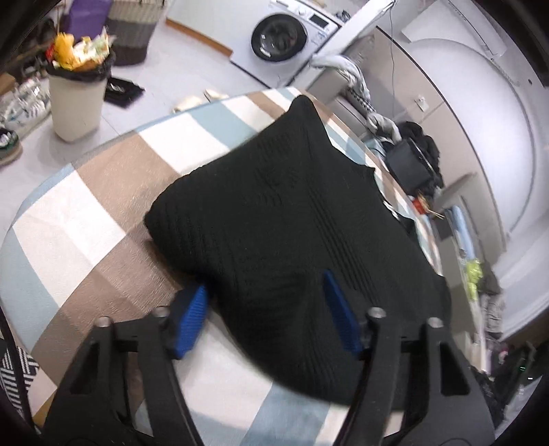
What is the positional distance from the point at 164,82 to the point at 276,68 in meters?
1.119

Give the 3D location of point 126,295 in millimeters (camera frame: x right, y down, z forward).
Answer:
(-88, 48, 106)

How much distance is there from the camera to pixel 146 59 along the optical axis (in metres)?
1.116

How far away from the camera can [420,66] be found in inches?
58.24

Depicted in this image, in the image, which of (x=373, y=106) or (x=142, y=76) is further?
(x=373, y=106)

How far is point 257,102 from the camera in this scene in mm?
368

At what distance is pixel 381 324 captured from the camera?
0.069 meters

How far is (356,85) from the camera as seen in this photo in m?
1.446

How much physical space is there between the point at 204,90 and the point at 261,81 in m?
0.850

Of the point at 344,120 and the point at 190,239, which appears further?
the point at 344,120

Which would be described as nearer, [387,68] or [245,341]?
[245,341]

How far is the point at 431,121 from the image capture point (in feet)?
6.035

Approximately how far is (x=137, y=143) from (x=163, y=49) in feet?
6.660

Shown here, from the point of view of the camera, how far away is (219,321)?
13.1 cm

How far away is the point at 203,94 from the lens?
123.7cm

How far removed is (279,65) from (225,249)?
7.006 feet

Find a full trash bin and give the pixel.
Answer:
[77,100]

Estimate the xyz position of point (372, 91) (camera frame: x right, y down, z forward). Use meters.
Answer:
(1.159, -1.404, 1.860)
